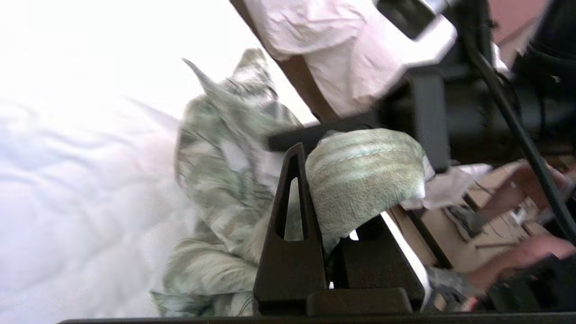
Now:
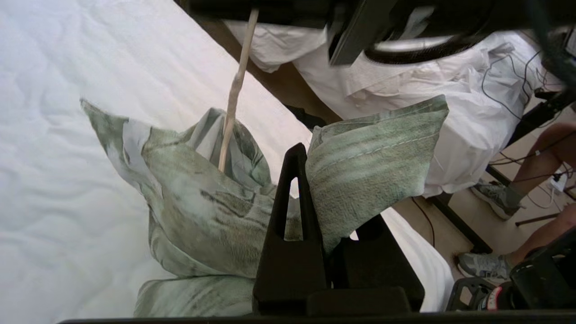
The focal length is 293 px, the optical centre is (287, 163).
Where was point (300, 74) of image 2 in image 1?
[309, 69]
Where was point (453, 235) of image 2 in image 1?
[420, 248]
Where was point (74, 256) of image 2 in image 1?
[88, 206]
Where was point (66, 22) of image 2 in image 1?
out of view
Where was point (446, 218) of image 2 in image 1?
[417, 231]
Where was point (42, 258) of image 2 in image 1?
[57, 202]
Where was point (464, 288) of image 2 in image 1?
[438, 296]
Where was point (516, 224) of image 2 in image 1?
[476, 247]
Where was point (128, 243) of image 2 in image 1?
[142, 203]
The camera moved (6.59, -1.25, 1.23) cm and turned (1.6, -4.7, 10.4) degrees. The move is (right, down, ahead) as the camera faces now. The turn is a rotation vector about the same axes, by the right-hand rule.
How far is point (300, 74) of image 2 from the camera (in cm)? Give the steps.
In image 1: (309, 69)
Lens distortion: small
With the camera's turn undone = (309, 69) rotated by (-1.6, 4.7, -10.4) degrees = (316, 73)
Shift in x = 316 - 300 = 16 px
Pixels from centre = 316 - 287 = 29 px
Depth = (focal length * move right - pixels from centre * move ahead) / shift = (293 * 6.59 - 29 * 1.23) / 16 = (1930.87 - 35.67) / 16 = 1895.2 / 16 = 118.5 cm
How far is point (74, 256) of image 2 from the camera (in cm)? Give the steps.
In image 1: (88, 206)
Lens distortion: small
With the camera's turn undone = (88, 206) rotated by (-1.6, 4.7, -10.4) degrees = (131, 244)
Shift in x = 131 - 74 = 57 px
Pixels from centre = 131 - 287 = -156 px
Depth = (focal length * move right - pixels from centre * move ahead) / shift = (293 * 6.59 - (-156) * 1.23) / 57 = (1930.87 - (-191.88)) / 57 = 2122.75 / 57 = 37.2 cm
